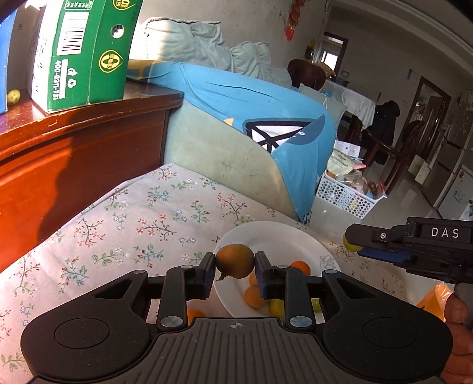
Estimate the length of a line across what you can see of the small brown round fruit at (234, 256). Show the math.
Real size ≈ 2.4 cm
Edge pixels: (233, 244), (237, 278)
Size in the image = sqrt((237 - 233)^2 + (278 - 244)^2) = 34 px
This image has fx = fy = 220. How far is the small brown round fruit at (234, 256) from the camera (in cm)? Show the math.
Distance from the camera = focal length * real size / size in the image = 220 * 2.4 / 34 = 15.5 cm
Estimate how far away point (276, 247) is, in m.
0.341
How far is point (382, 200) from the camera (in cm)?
160.3
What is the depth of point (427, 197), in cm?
224.9
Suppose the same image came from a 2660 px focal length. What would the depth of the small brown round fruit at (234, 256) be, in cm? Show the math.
Distance from the camera = focal length * real size / size in the image = 2660 * 2.4 / 34 = 187.8 cm
